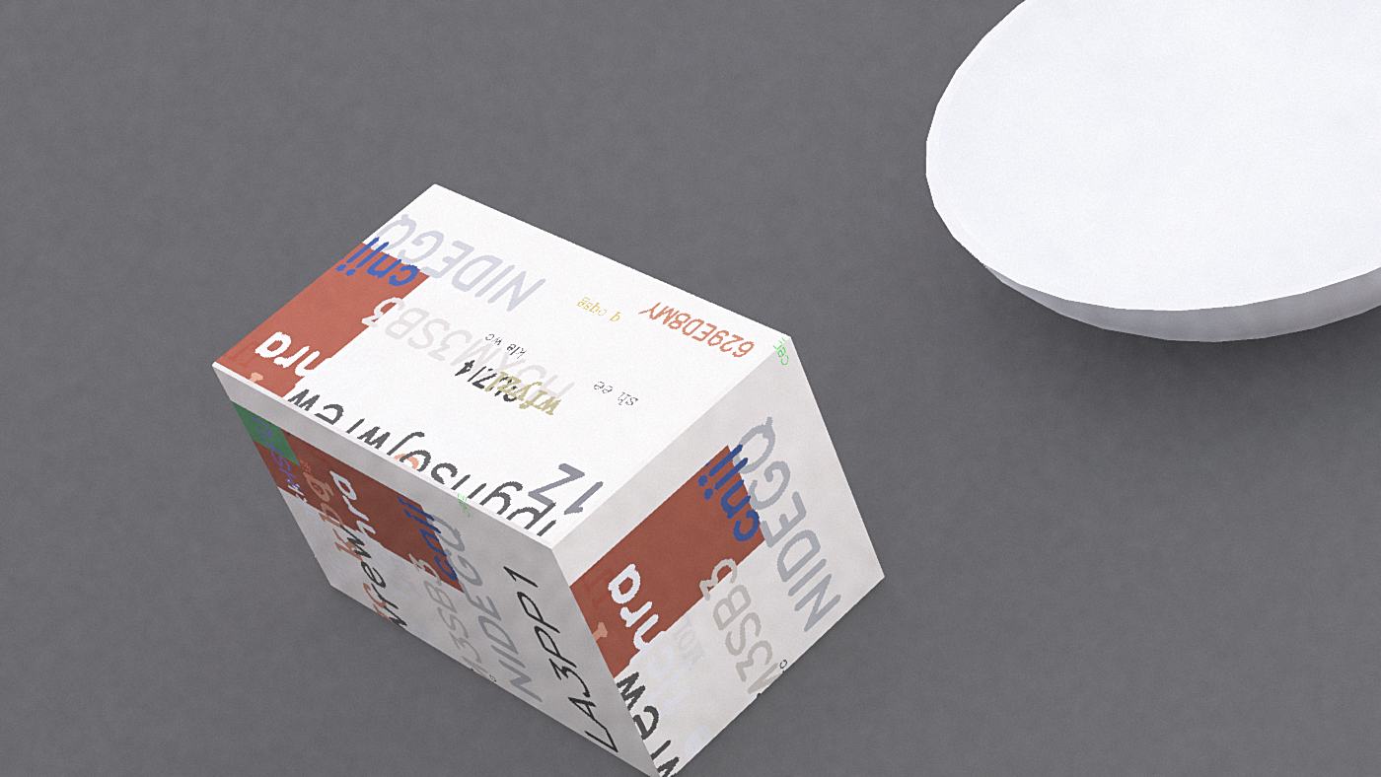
Q1. How do pixel (1350,121) and the box at pixel (557,472) compare, which is closer to the camera?
A1. The box at pixel (557,472).

Q2. Camera distance of pixel (831,492), in centimetres?
A2. 68.9 cm.

Q3. Could you check if pixel (1082,317) is closer to the camera than 90 cm? (yes/no)
A3. Yes.

Q4. At what distance from the camera does pixel (107,551) appear, in centimetres?
A4. 80.9 cm.

Q5. Tell me the distance from the viewpoint to pixel (1246,244). Use centimetres.
A5. 75.1 cm.

